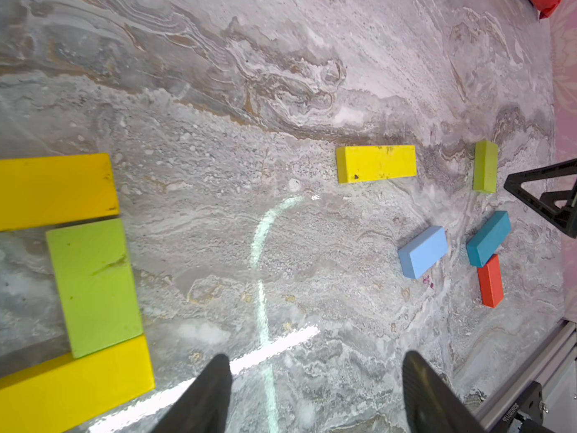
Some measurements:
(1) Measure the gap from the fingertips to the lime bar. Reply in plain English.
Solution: 12.0 cm, roughly.
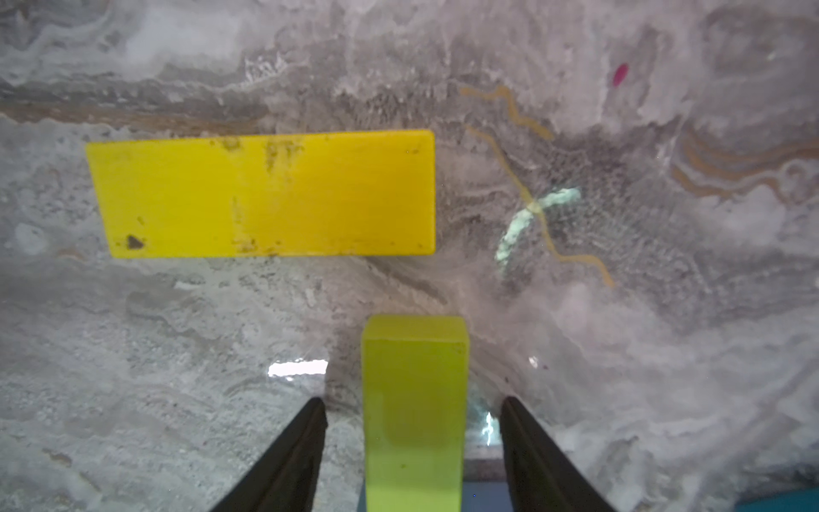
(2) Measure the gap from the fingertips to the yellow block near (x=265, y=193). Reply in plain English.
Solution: 7.8 cm, roughly.
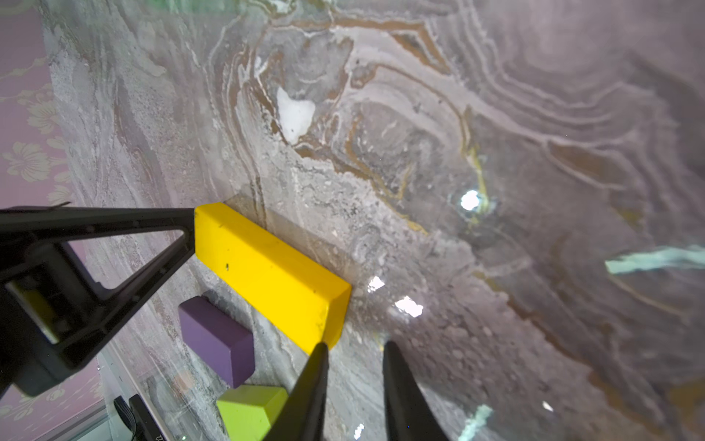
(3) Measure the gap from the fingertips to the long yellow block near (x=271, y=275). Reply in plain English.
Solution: 4.5 cm, roughly.
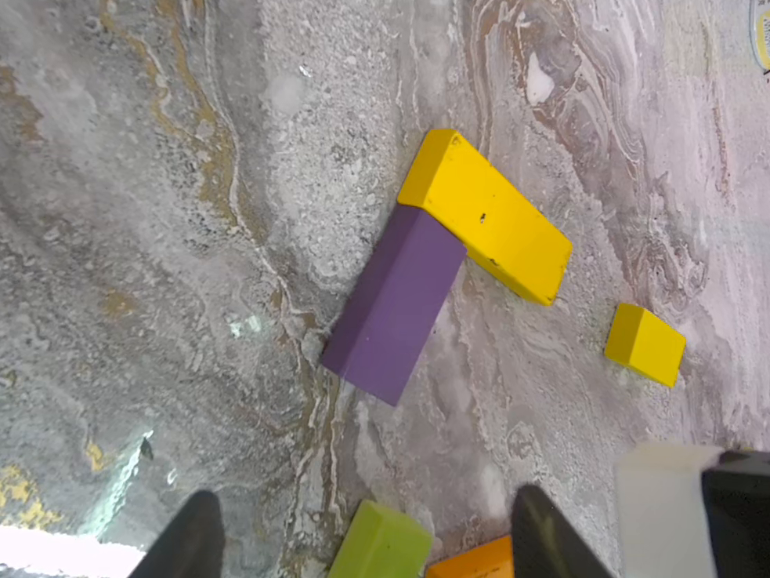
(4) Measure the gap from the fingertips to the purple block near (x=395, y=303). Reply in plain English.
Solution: 8.8 cm, roughly.
